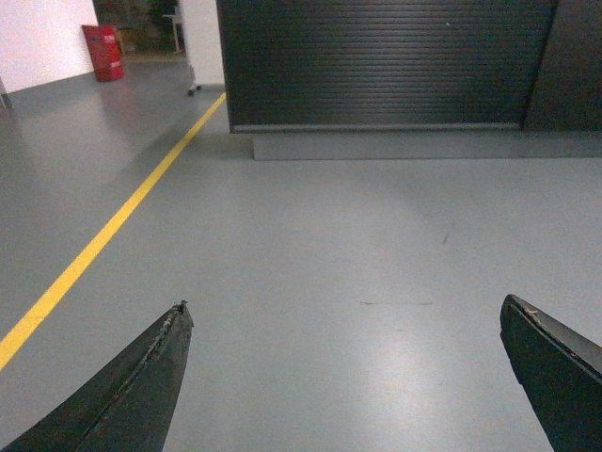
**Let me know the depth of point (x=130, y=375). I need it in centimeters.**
7.4 cm, roughly.

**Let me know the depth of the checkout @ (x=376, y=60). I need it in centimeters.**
146.9 cm, roughly.

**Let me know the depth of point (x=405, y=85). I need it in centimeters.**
151.4 cm, roughly.

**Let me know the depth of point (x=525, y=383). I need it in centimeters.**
9.0 cm, roughly.

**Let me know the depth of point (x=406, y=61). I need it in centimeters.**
147.4 cm, roughly.

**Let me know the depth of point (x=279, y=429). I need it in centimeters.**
65.8 cm, roughly.

